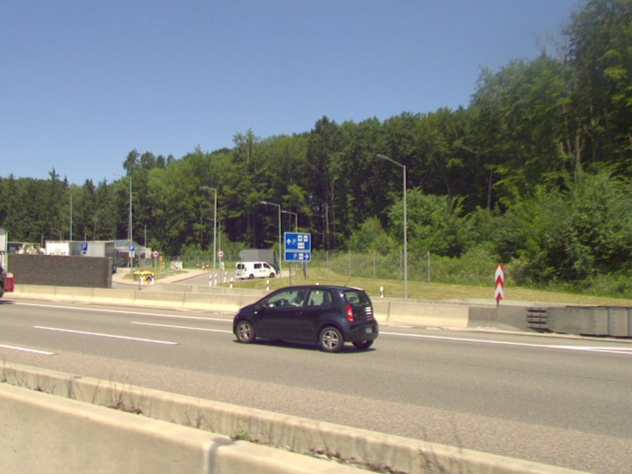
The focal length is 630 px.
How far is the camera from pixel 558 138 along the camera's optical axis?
230 feet

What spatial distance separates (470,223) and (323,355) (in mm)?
46593

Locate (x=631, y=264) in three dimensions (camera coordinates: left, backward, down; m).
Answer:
(-19.26, -43.66, 1.73)

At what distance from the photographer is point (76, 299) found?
112ft

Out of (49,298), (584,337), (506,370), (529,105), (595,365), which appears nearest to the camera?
(506,370)

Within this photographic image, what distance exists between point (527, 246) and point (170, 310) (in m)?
31.8

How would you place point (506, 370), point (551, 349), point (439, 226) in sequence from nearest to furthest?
point (506, 370) → point (551, 349) → point (439, 226)

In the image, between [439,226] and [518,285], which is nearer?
[518,285]

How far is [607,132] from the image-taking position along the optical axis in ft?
224

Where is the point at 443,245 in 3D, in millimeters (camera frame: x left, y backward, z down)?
(-10759, -58206, 733)

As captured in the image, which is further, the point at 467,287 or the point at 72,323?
the point at 467,287

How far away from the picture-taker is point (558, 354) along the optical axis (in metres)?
16.2

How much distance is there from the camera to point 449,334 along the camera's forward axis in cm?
1379

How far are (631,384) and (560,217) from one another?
3927 cm

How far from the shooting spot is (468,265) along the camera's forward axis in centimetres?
4978

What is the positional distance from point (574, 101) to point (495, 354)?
60.9 metres

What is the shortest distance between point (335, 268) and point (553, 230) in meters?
36.5

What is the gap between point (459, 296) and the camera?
41.3 meters

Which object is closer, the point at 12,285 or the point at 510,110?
the point at 12,285

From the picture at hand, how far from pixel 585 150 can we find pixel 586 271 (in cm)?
4454

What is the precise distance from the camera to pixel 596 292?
140 feet

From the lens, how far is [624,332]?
20.4 meters

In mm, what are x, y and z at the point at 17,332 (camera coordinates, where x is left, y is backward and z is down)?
(8345, -16586, 2624)
